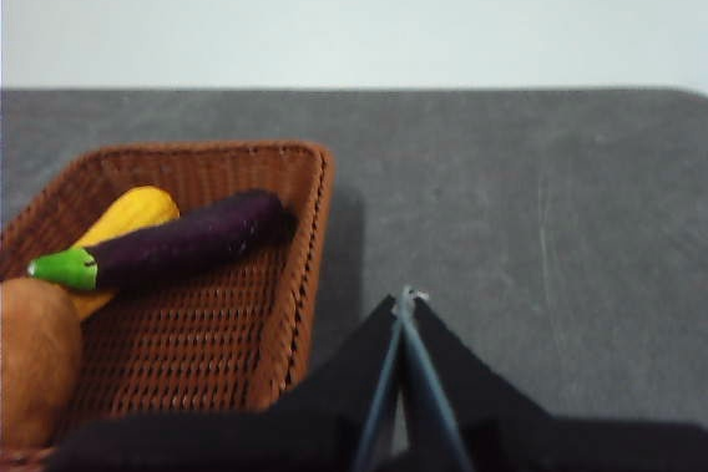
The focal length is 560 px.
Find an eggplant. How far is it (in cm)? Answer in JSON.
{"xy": [176, 242], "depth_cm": 33.9}
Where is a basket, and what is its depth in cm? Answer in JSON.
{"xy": [306, 263], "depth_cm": 31.1}
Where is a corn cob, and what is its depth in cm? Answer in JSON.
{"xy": [126, 219], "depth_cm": 35.7}
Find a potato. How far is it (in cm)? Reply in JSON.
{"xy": [31, 356], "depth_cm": 24.9}
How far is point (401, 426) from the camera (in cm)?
28.7
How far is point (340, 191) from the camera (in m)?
0.51
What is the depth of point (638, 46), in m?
0.72
